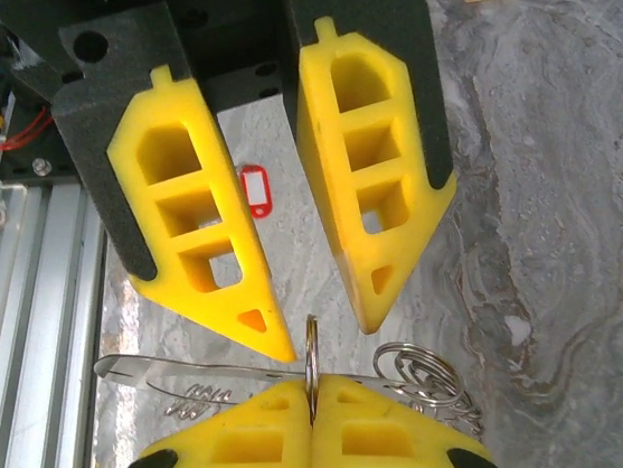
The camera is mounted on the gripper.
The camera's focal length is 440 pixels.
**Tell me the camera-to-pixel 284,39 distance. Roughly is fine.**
roughly 10 centimetres

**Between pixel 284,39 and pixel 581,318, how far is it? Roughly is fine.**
roughly 32 centimetres

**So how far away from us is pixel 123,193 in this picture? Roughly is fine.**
roughly 8 centimetres

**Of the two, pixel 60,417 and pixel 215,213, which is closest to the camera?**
pixel 215,213

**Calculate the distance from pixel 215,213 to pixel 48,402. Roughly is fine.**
roughly 25 centimetres

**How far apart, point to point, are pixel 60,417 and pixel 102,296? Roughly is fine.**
roughly 8 centimetres

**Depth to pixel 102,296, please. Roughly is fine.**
roughly 31 centimetres

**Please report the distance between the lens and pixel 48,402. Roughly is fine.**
roughly 27 centimetres

